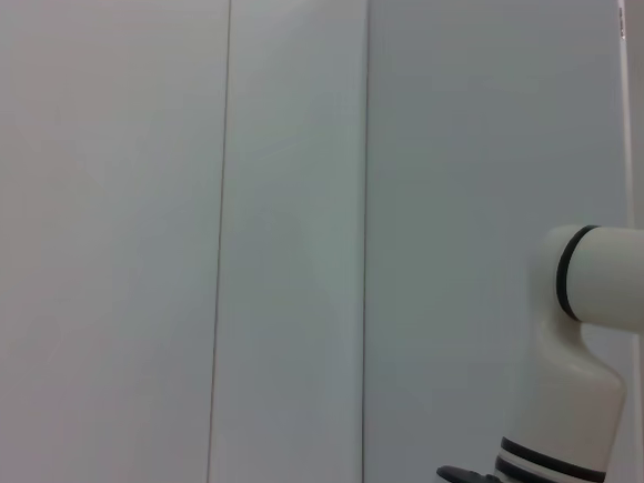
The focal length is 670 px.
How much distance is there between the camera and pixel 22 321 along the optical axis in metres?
0.546

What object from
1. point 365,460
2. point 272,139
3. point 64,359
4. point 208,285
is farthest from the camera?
point 365,460

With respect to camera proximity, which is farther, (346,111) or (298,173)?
(346,111)

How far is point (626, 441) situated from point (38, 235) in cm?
75.9

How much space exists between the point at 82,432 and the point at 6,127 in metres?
0.264

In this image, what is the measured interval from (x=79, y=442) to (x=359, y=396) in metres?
0.526

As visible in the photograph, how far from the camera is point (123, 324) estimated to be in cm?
63.3

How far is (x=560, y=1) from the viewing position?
1.031 meters

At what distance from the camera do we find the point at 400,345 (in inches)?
40.67

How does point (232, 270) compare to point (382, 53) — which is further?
point (382, 53)

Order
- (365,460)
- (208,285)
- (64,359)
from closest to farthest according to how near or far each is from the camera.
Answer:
(64,359)
(208,285)
(365,460)

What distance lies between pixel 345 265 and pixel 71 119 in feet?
1.701

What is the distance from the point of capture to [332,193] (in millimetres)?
1015

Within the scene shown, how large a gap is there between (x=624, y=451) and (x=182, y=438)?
578 mm

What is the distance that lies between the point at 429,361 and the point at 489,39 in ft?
1.667

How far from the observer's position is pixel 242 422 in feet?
2.547

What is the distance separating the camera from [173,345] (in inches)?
27.07

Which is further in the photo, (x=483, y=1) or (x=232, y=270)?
(x=483, y=1)

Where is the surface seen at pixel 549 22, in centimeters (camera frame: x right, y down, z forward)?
(34.0, -32.9, 103.3)

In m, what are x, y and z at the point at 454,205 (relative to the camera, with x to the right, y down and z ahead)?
(0.203, -0.054, 1.038)

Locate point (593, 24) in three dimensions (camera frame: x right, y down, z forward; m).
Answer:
(0.395, -0.316, 1.003)

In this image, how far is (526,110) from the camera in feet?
3.344

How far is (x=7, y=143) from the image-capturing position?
548mm
